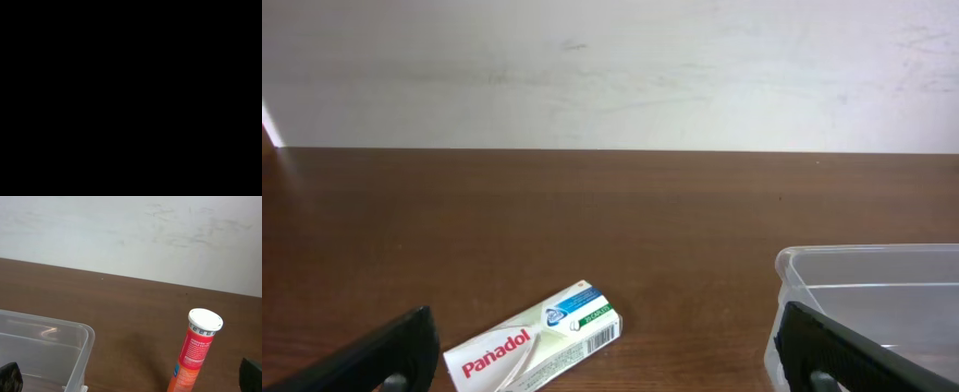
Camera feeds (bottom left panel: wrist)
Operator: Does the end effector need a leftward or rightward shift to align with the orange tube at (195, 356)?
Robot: right
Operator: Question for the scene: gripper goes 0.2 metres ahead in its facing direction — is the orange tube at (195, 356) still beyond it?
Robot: no
